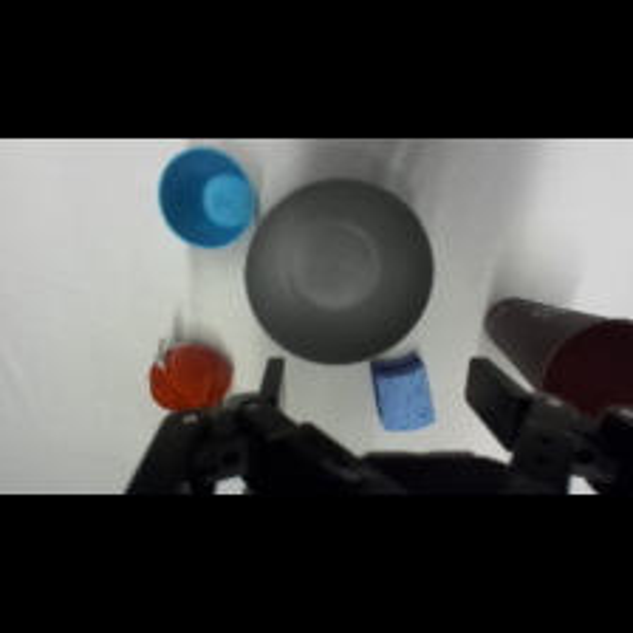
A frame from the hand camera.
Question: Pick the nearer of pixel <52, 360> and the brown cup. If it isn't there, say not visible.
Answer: the brown cup

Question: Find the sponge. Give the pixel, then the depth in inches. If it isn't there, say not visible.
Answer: <402, 391>, 15 inches

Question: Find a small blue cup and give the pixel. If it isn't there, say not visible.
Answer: <207, 199>

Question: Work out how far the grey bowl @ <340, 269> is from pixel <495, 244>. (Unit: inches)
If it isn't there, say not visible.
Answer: around 7 inches

